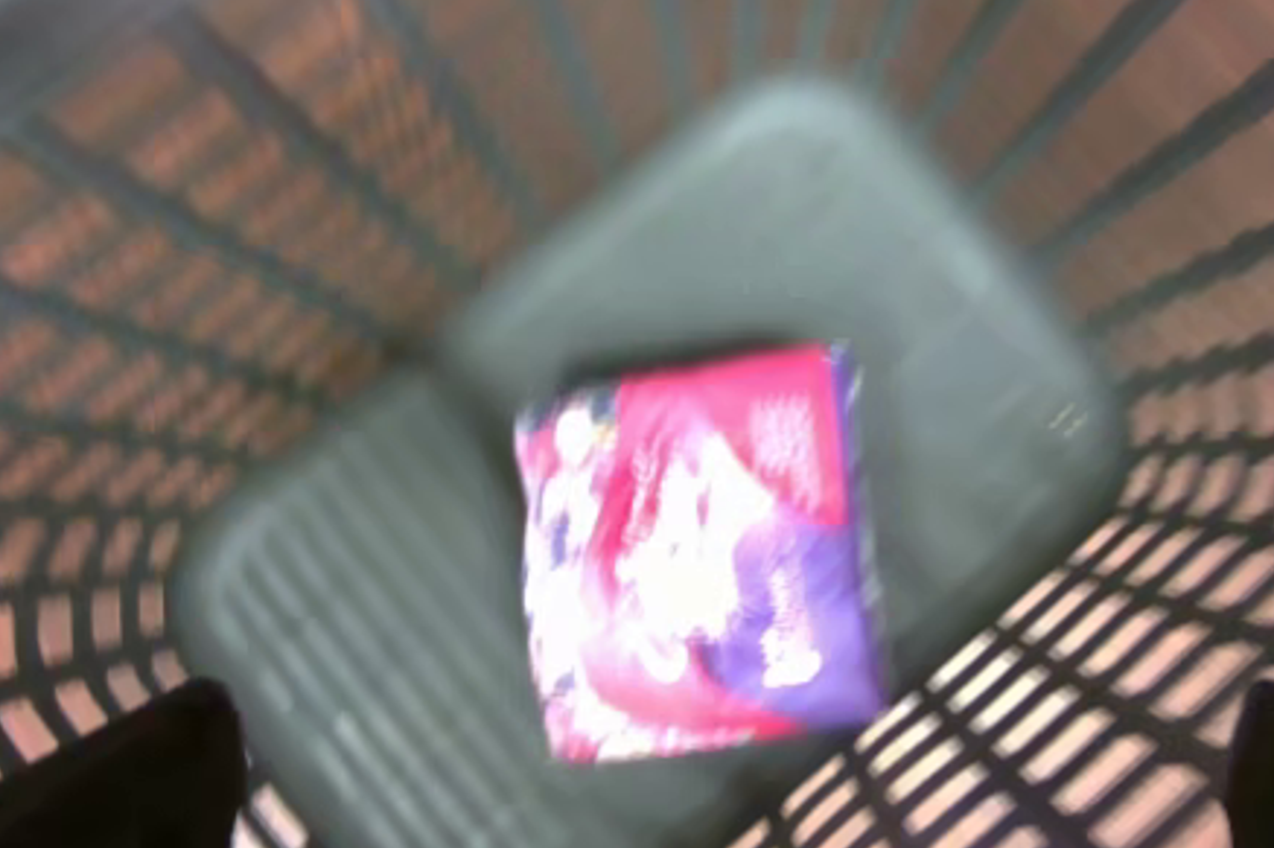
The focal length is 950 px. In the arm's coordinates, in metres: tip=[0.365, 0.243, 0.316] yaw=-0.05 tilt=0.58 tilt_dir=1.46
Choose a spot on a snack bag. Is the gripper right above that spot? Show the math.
Snack bag: pixel (698, 531)
Going straight down, the gripper lands at: (686, 573)
Offset right in the picture ≈ 0.004 m
Offset up in the picture ≈ 0.014 m
Picture right, in the arm's axes = (cos(yaw), sin(yaw)) = (cos(-0.05), sin(-0.05)) = (0.999, -0.050)
Picture up, in the arm's axes = (-sin(yaw), cos(yaw)) = (0.050, 0.999)
Move = offset right · picture right + offset up · picture up = 0.004 · (0.999, -0.050) + 0.014 · (0.050, 0.999) = (0.005, 0.014) m
Goal = tip + move = (0.365, 0.243) + (0.005, 0.014) = (0.370, 0.257) m
Distance to move = √(0.005² + 0.014²) = 0.015 m
Lined up (within 0.02 m)? 0.015 < 0.02, so yes
